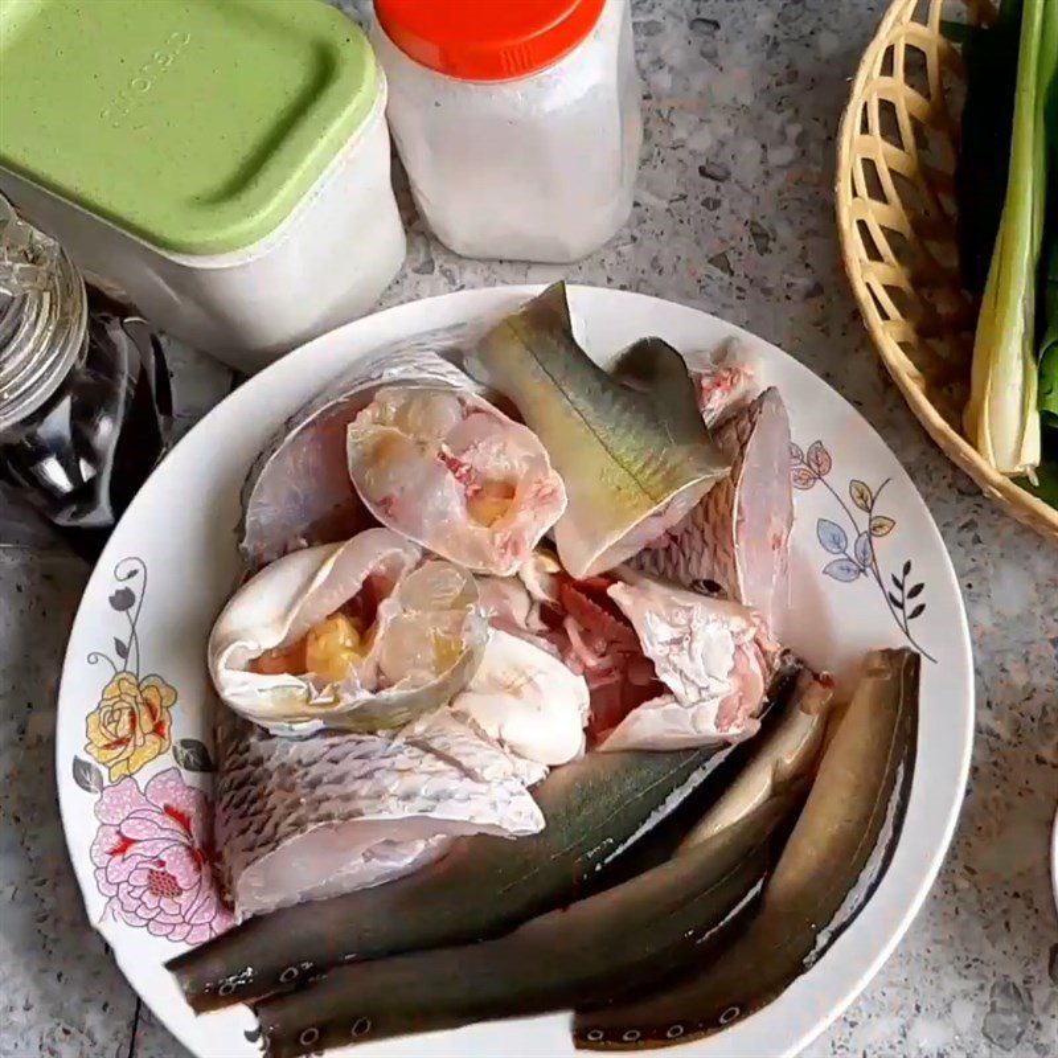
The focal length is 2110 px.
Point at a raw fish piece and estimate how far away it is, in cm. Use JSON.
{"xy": [458, 881], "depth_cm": 60.4}
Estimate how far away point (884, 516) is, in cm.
63.3
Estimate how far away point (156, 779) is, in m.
0.626
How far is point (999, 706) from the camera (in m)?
0.650
